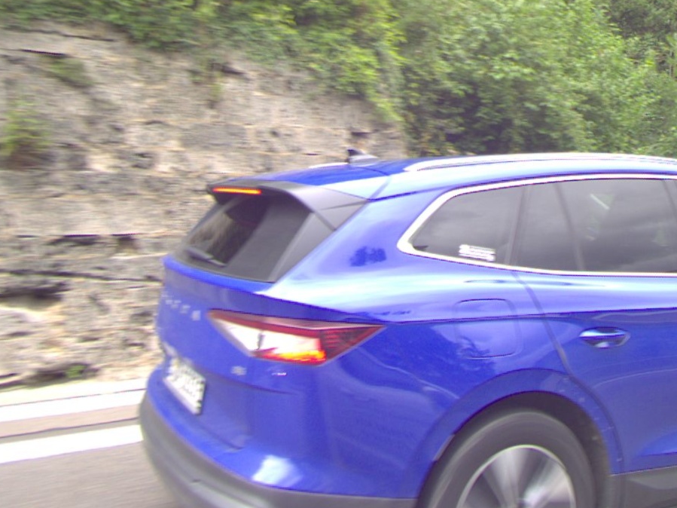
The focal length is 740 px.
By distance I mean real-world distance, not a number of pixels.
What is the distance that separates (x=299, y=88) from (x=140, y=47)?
4.99ft

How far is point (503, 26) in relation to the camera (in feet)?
31.7

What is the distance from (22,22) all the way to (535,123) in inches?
253

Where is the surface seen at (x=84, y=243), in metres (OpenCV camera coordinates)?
(-0.64, -0.03, 1.95)

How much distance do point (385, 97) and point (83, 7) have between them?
2901mm

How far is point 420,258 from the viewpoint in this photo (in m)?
2.47

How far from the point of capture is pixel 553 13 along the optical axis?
12343 mm

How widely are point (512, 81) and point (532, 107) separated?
0.53 m

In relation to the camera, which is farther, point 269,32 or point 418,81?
point 418,81

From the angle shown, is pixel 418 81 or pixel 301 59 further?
pixel 418 81

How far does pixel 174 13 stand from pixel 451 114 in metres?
4.29

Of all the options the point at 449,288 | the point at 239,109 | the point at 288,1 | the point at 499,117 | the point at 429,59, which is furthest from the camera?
the point at 499,117

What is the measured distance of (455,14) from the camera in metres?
10.5

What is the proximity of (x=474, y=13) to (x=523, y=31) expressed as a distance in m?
0.73

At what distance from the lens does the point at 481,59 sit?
968 centimetres

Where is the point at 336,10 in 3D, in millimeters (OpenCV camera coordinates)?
(-12, -2534, 7872)

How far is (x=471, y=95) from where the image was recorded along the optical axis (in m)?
9.90

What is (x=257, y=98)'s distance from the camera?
709cm

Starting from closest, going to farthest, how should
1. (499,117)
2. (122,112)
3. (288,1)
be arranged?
(122,112), (288,1), (499,117)

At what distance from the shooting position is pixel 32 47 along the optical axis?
246 inches

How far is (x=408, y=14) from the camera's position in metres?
8.38

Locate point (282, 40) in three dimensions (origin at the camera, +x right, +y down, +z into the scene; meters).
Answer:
(-0.55, -2.04, 7.29)

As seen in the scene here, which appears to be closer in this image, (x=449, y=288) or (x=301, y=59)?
(x=449, y=288)
